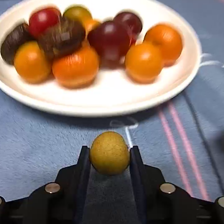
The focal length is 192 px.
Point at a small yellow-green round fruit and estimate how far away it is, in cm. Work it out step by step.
Pixel: (109, 153)
Opposite edges: (105, 131), (113, 175)
Span in the image = sqrt((113 - 105)**2 + (175 - 131)**2) = 45 px
Real span ~ 2.7 cm
Distance from the camera = focal length * real span / span in the image = 192 * 2.7 / 45 = 11.5 cm
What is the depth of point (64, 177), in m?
0.090
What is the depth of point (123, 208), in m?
0.126
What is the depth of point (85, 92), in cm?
17.9
